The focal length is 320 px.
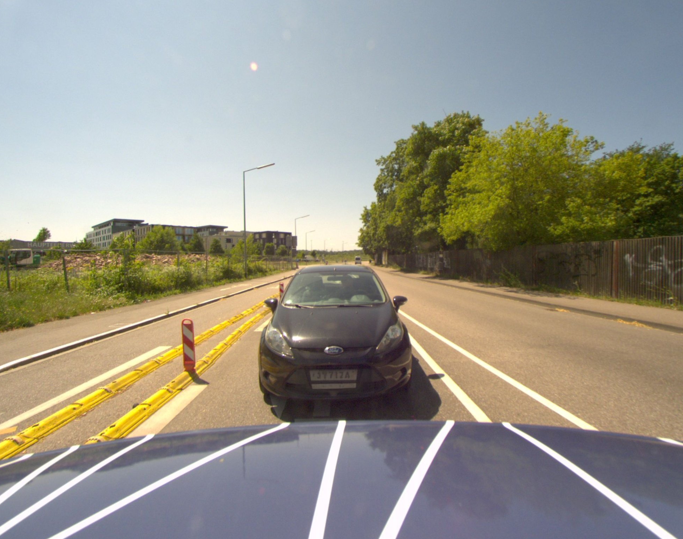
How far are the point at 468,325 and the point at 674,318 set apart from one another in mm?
5518

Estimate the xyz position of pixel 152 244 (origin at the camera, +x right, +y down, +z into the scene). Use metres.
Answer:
(-37.85, -5.15, 64.22)

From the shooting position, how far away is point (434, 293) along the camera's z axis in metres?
15.4

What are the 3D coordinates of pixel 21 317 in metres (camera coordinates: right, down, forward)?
(-7.61, 1.14, 7.69)

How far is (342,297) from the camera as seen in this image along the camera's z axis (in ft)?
16.2

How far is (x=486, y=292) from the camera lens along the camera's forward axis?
14832 mm

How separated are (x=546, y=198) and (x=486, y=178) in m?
2.99

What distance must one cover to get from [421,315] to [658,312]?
6.71 meters

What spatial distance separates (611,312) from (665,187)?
201 ft

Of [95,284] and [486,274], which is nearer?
[95,284]

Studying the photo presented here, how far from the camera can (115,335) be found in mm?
7274

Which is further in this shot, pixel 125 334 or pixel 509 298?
pixel 509 298

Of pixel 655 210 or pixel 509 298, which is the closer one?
pixel 509 298

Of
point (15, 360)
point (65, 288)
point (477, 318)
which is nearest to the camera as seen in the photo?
point (15, 360)

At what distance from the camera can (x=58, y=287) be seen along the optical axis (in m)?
12.8

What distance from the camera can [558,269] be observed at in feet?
43.9

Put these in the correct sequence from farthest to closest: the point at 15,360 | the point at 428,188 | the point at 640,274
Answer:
the point at 428,188 → the point at 640,274 → the point at 15,360

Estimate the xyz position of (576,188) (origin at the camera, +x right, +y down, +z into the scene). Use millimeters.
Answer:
(10822, -3736, 14532)

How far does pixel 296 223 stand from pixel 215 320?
44.9 metres

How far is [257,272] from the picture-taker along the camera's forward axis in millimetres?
28833

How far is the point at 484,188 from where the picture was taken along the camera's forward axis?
14.5 meters

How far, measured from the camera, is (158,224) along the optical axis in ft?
218

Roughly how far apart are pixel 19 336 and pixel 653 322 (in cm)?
1500
